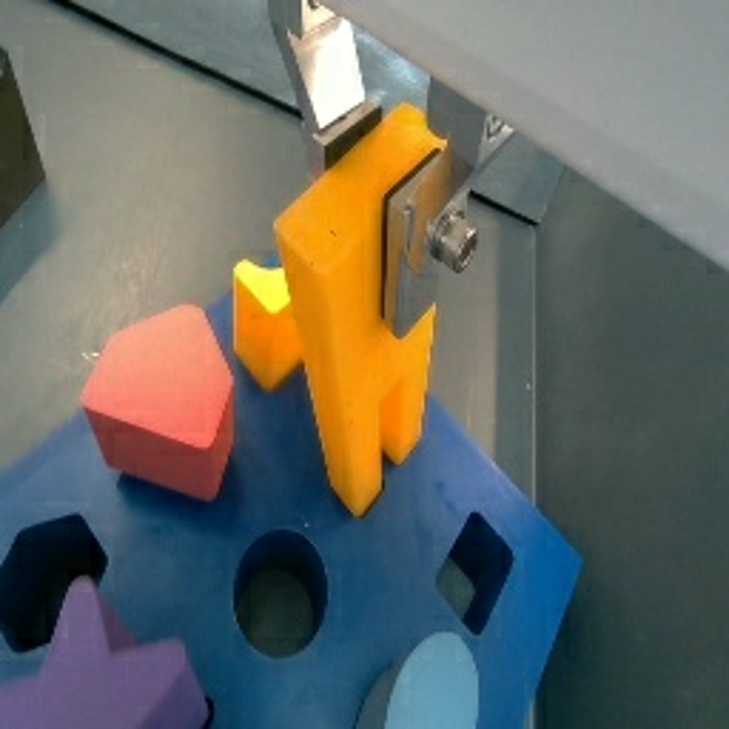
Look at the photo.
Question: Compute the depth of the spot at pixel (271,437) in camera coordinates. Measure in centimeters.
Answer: around 23.3 centimeters

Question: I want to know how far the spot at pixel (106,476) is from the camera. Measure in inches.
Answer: around 8.2 inches

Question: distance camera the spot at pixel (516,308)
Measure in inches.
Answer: around 15.9 inches

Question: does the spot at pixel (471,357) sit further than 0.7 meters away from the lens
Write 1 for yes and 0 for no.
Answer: 0

